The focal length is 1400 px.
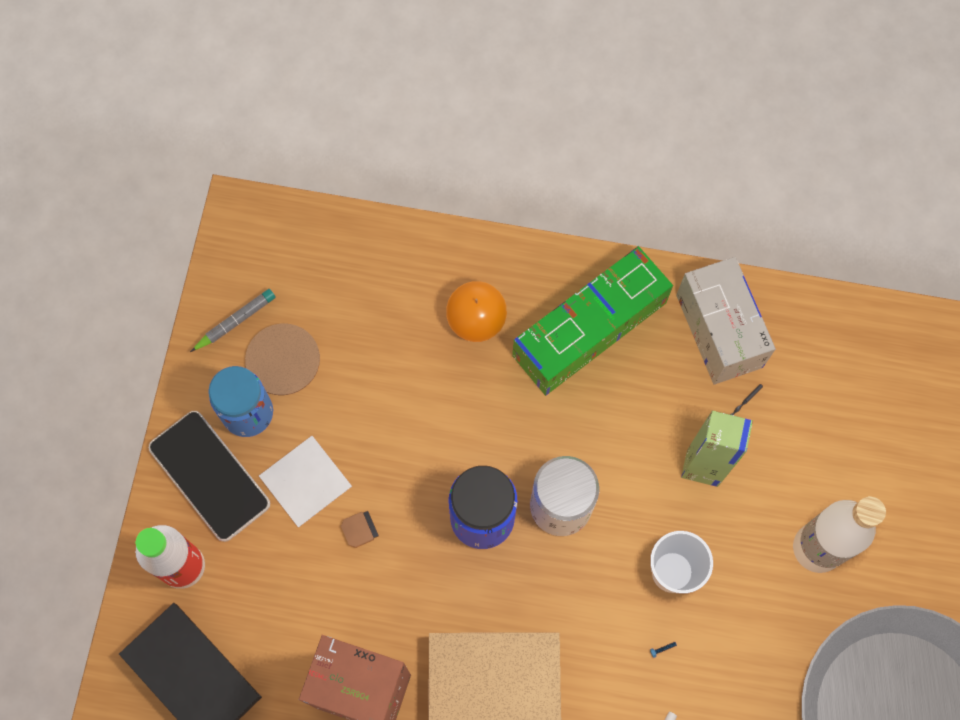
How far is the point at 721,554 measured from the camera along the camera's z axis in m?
1.651

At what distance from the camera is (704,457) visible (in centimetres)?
156.2

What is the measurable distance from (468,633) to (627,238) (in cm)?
115.2

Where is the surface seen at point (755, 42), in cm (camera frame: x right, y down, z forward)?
(53.0, -61.1, 268.4)

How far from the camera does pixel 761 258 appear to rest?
2.555 meters

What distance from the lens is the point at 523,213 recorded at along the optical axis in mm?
2579

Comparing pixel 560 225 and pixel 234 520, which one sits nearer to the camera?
pixel 234 520

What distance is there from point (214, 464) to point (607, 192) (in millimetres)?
1159

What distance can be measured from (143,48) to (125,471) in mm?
828

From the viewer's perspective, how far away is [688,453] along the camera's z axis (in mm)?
1658

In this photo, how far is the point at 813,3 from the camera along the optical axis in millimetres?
2709

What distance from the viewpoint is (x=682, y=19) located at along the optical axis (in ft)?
8.852

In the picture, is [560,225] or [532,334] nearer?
[532,334]

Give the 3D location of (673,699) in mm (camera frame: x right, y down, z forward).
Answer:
(222, 390, 1603)

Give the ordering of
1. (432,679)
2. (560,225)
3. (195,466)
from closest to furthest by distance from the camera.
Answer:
(432,679) < (195,466) < (560,225)

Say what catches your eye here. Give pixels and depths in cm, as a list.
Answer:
- box (188, 670): 158.9 cm
- bottle (838, 534): 149.6 cm

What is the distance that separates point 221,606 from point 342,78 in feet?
4.324

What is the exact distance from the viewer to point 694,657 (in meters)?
1.616
